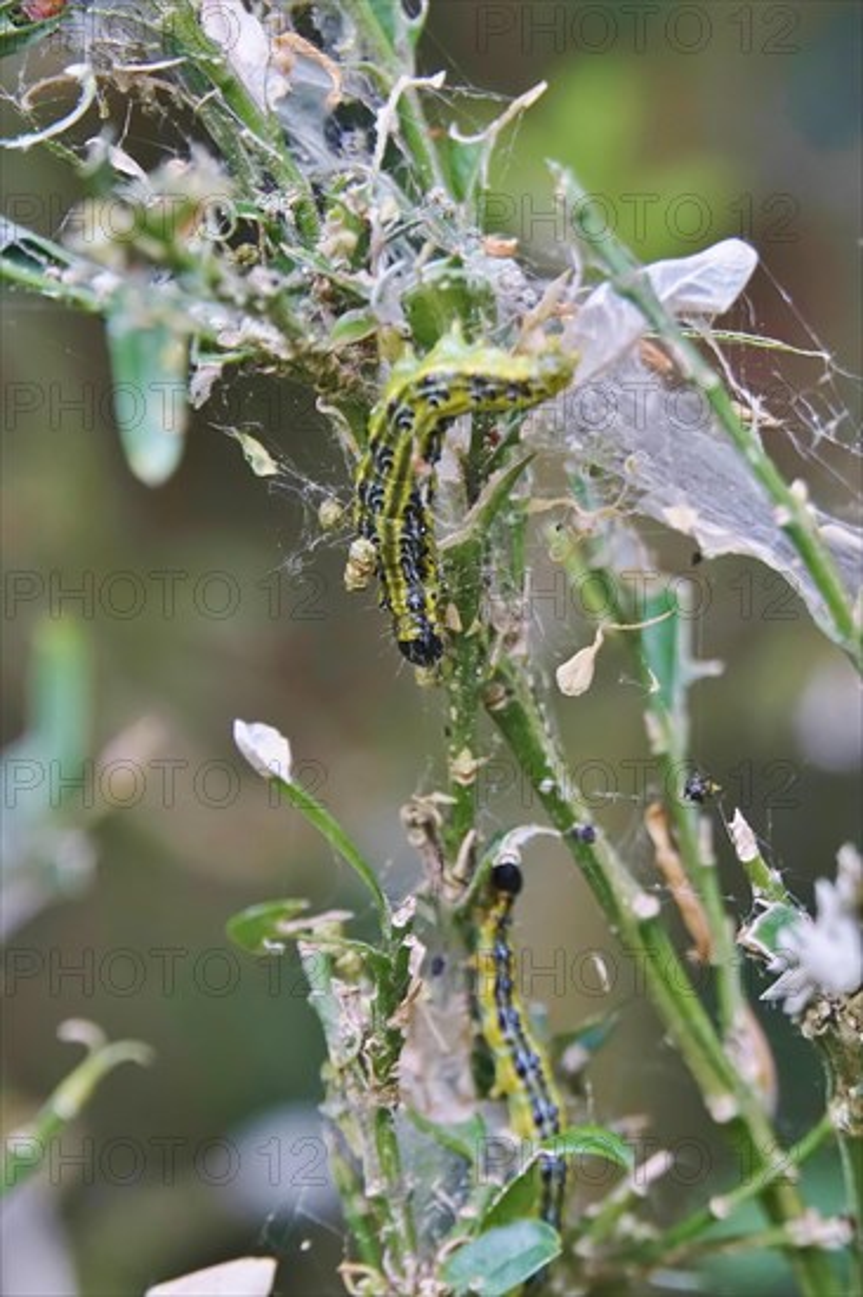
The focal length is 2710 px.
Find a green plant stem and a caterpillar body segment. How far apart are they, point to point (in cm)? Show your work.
Green plant stem: at (670, 758), depth ≈ 24.9 cm
Caterpillar body segment: at (517, 1038), depth ≈ 25.0 cm
Offset in the image plane ≈ 2.9 cm
Depth offset = 25.0 − 24.9 = 0.1 cm
Straight-line distance = √(offset in the image plane² + depth offset²) = √(2.9² + 0.1²) = 2.9 cm
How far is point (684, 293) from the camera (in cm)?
21.5
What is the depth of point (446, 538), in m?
0.22
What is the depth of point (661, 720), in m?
0.25
